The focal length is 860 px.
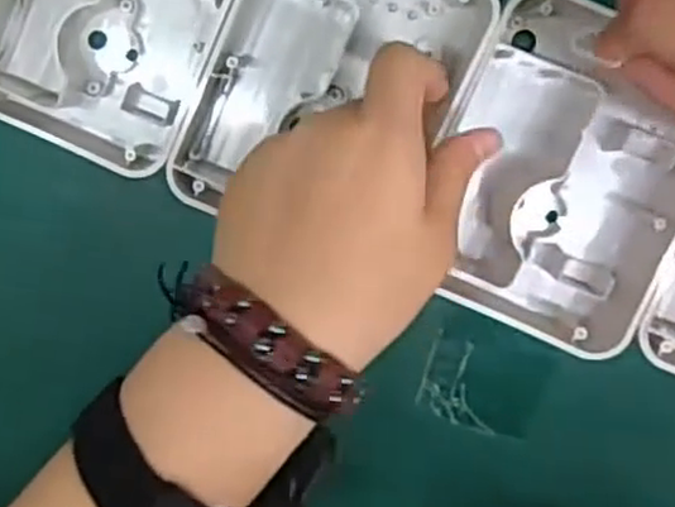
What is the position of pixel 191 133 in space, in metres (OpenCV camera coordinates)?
(-0.061, -0.050, 0.352)

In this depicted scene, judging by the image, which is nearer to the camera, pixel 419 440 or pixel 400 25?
pixel 400 25

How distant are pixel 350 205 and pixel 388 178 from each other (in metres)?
0.015

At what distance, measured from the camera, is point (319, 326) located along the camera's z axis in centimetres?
26.8

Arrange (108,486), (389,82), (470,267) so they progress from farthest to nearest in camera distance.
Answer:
1. (470,267)
2. (389,82)
3. (108,486)

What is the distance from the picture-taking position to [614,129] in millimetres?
379

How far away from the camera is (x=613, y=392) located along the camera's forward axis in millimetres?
412

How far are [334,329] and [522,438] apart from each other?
18.3 centimetres

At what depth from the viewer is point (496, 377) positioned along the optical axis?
1.360 ft

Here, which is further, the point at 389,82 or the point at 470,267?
the point at 470,267

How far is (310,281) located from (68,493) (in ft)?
0.331

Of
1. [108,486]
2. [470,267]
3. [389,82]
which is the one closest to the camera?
[108,486]

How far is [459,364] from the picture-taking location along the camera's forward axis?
412mm

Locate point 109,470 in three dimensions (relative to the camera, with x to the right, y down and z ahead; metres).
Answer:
(-0.068, 0.064, 0.255)

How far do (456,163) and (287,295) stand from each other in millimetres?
80

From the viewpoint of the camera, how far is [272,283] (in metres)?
0.270

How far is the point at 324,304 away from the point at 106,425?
0.251ft

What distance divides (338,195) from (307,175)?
0.040 feet

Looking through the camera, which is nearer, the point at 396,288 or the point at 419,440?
the point at 396,288

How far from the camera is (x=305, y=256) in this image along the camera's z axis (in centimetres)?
26.9

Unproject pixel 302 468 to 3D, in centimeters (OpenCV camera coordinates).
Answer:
(-1.3, 7.2, 30.2)

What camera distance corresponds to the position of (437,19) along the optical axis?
36.7 cm

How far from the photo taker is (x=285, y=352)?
0.834ft
